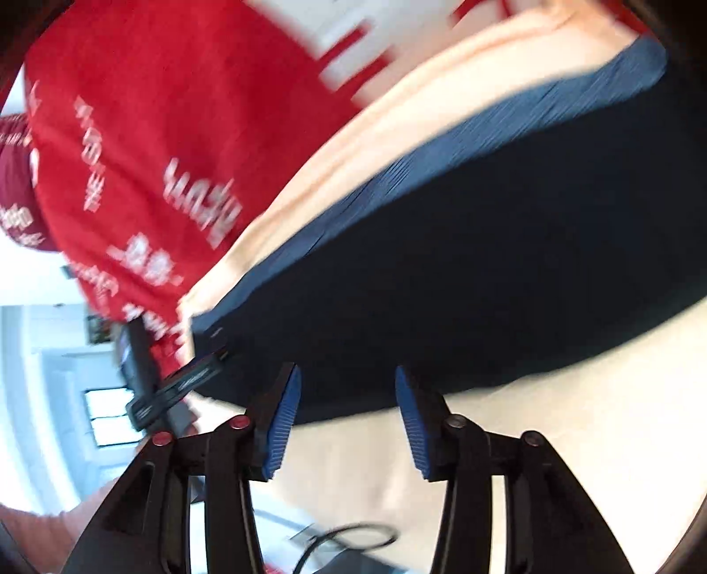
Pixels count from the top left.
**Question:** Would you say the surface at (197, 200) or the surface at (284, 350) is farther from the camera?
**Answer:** the surface at (197, 200)

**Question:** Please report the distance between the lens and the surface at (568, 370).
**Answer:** Roughly 4.1 inches.

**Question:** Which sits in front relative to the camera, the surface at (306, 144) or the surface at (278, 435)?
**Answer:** That's the surface at (278, 435).

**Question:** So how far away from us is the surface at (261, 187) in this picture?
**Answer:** About 12.0 inches from the camera.

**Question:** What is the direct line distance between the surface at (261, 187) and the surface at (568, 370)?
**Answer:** Roughly 13.7 inches.

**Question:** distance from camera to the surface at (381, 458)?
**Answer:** Estimated at 7.5 inches.

